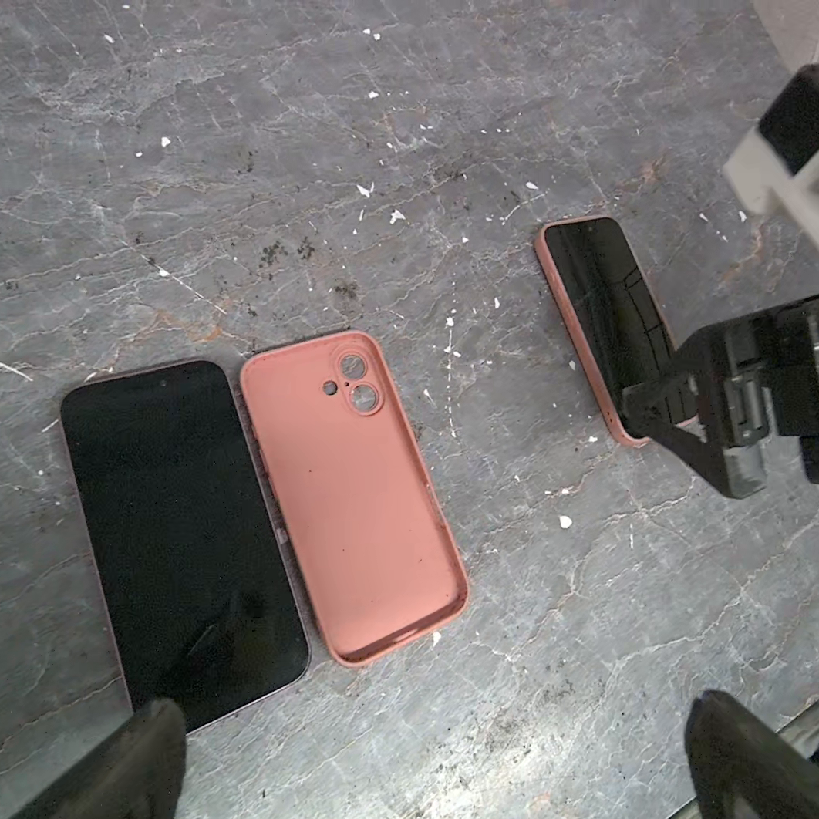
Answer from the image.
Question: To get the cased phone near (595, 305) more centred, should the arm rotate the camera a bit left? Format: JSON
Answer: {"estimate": "no"}

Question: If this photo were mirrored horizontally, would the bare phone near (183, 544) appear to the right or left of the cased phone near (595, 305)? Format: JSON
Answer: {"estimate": "right"}

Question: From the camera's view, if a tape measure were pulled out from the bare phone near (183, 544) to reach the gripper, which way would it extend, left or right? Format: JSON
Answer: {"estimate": "right"}

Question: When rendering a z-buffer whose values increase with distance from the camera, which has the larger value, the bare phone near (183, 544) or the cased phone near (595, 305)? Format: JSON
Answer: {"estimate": "the cased phone"}

